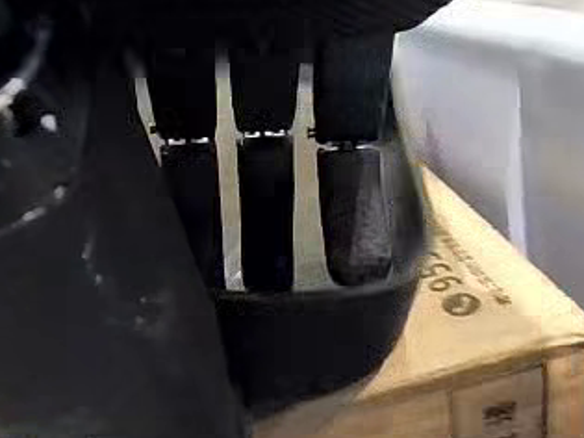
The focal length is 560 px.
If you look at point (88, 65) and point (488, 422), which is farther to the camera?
point (488, 422)

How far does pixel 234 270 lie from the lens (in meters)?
0.096

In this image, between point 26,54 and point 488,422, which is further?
point 488,422

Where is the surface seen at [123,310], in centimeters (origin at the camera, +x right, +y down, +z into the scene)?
(-2.0, 1.1, 6.3)

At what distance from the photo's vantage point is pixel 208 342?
0.072m

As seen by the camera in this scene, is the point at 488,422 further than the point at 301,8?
Yes

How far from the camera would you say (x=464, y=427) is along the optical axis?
0.370 feet

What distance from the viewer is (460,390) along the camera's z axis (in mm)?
110

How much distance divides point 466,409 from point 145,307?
7.4 centimetres

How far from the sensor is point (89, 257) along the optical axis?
59 millimetres

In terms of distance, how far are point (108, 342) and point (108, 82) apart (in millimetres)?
30

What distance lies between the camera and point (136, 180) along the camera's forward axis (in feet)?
0.207

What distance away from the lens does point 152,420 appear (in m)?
0.069

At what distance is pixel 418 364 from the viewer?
4.37 inches

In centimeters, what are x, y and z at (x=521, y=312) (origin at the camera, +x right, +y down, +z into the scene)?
(4.4, 1.8, 11.5)

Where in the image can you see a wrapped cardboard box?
(421, 412)

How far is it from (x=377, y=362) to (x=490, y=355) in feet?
0.075
